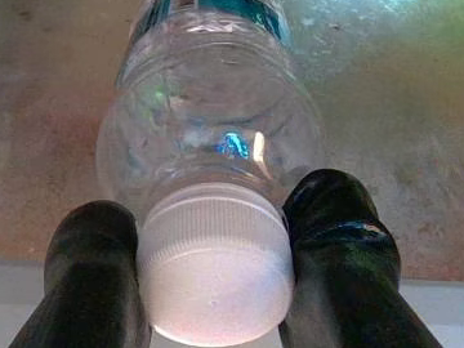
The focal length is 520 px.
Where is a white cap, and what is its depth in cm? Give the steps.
Pixel: (214, 245)
Endpoints: (215, 183), (215, 346)
Apparent size = 346 − 183 = 163 px
True size ≈ 2.9 cm
Depth = focal length × true size ÷ apparent size = 520 × 2.9 ÷ 163 = 9.3 cm
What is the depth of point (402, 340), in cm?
6.4
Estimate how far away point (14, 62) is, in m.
0.221
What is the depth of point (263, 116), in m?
0.125
